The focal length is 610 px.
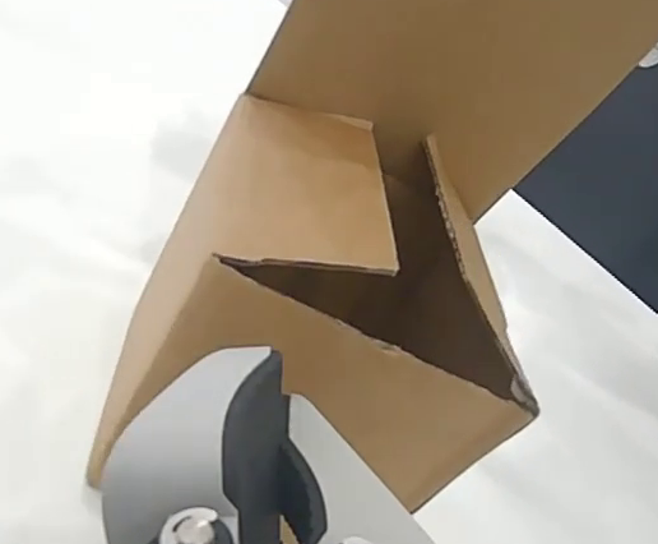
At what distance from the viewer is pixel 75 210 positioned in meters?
0.242

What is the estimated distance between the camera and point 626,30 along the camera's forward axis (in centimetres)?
17.3

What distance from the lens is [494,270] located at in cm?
42.9

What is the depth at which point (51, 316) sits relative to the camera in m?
0.196

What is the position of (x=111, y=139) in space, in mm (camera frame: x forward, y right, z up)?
(291, -100, 61)

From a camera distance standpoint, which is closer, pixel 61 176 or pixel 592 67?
pixel 592 67

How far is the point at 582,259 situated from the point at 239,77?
1.069ft

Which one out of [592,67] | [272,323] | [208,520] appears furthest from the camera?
[592,67]

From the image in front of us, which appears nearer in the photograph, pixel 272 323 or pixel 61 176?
pixel 272 323

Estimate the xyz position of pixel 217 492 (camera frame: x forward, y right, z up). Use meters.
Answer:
(0.087, -0.017, -0.033)

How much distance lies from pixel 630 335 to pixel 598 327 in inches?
1.80

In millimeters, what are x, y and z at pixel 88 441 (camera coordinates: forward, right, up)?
(168, -70, -48)

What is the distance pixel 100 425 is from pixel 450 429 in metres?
0.098

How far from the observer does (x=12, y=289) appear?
19.6 cm

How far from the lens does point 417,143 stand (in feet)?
0.636

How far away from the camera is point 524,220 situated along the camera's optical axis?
21.41 inches

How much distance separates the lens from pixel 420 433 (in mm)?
139

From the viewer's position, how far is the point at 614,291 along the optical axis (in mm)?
540

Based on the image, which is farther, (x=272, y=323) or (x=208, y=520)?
(x=272, y=323)

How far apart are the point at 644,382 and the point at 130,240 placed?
36.4 centimetres

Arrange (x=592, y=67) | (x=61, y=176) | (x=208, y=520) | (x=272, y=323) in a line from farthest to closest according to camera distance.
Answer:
(x=61, y=176) → (x=592, y=67) → (x=272, y=323) → (x=208, y=520)

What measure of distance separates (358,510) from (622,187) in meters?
1.083

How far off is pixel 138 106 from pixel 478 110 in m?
0.202
